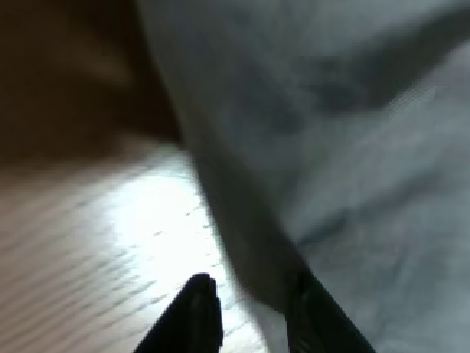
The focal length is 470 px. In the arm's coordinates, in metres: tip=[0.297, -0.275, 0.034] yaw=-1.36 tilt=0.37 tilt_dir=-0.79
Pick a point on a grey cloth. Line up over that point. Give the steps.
Grey cloth: at (431, 29)
Going straight down, the gripper lands at: (205, 214)
Gap right in the image ≈ 0.068 m
Gap up in the image ≈ 0.052 m
Image right, in the arm's axes = (cos(yaw), sin(yaw)) = (cos(-1.36), sin(-1.36)) = (0.209, -0.978)
Image up, in the arm's axes = (-sin(yaw), cos(yaw)) = (0.978, 0.209)
Move = gap right × image right + gap up × image up = 0.068 × (0.209, -0.978) + 0.052 × (0.978, 0.209) = (0.065, -0.056) m
Target = tip + move = (0.297, -0.275) + (0.065, -0.056) = (0.362, -0.331) m
Distance to move = √(0.065² + (-0.056)²) = 0.086 m
Lined up to begin with (within 0.02 m)? 0.086 ≥ 0.02, so no
